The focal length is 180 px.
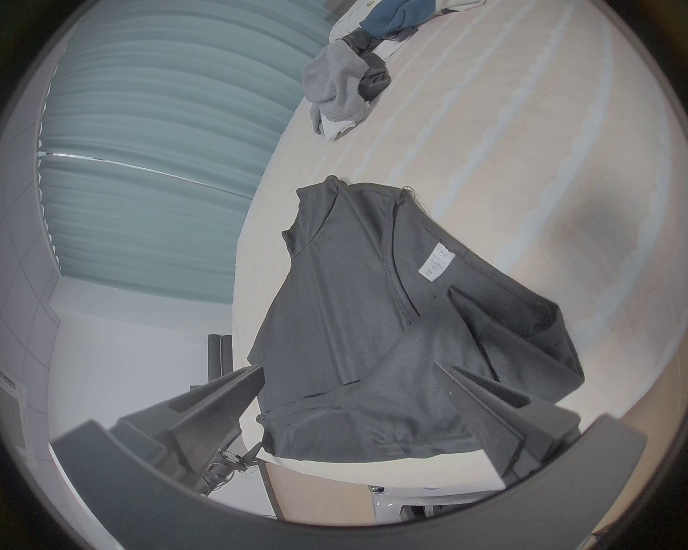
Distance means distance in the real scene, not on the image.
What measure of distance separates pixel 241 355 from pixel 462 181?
3.038 feet

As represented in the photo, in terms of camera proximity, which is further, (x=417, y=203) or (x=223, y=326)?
(x=223, y=326)

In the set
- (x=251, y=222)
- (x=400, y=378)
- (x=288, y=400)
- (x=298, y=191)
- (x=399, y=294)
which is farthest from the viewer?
(x=251, y=222)

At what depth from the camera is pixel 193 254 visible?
164.0 cm

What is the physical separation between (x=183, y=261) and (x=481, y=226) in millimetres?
2409

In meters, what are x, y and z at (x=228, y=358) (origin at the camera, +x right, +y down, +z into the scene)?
(-1.359, 0.983, 1.860)

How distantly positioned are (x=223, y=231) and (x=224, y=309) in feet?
4.279

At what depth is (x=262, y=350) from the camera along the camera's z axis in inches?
18.54

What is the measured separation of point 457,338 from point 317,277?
221mm

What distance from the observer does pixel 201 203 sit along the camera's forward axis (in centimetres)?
130.4

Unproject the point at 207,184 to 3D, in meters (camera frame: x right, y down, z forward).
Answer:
(-1.112, -0.736, 1.207)

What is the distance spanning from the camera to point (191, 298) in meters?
2.051

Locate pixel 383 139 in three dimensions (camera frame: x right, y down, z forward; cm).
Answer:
(5.8, -19.8, 23.0)

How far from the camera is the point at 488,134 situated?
0.119m

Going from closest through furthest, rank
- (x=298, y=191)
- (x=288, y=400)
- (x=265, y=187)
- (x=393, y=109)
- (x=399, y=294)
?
1. (x=399, y=294)
2. (x=393, y=109)
3. (x=288, y=400)
4. (x=298, y=191)
5. (x=265, y=187)

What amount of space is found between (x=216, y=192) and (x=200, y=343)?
186.6 cm

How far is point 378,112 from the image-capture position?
248 mm

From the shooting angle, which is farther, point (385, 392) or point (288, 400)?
point (288, 400)

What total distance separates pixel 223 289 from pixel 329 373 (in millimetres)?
2510

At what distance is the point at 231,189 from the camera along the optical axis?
1335mm

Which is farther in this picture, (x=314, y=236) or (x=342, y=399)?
(x=314, y=236)

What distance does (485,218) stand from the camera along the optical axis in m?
0.124

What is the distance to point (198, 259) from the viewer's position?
1.715 meters
